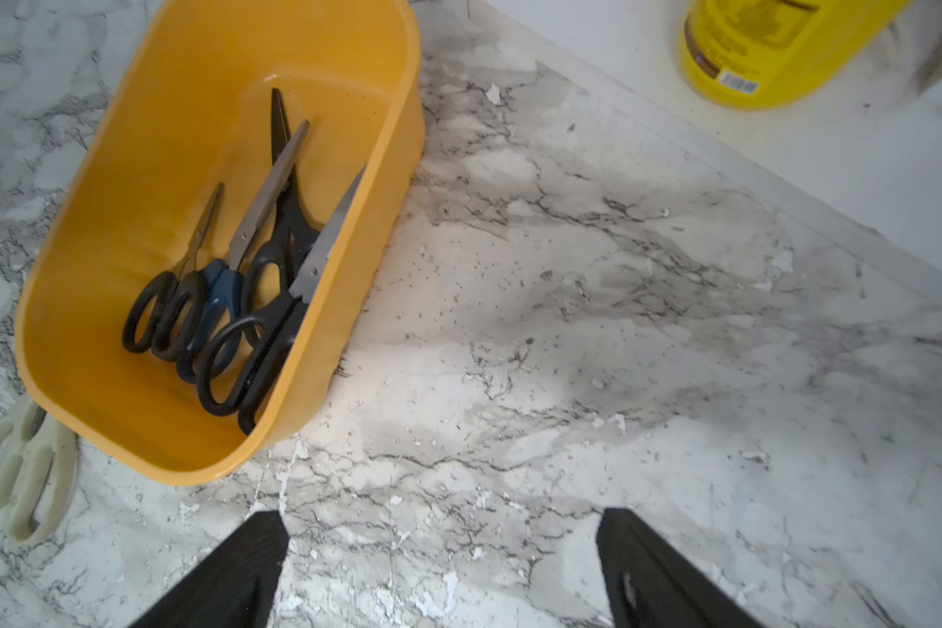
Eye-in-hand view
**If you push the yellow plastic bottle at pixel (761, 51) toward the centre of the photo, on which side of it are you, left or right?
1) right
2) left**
1) right

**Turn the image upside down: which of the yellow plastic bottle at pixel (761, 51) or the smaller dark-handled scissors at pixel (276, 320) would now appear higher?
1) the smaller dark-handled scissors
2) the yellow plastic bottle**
1) the smaller dark-handled scissors

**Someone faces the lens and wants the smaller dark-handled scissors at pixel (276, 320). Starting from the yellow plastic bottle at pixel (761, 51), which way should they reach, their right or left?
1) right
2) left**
1) right

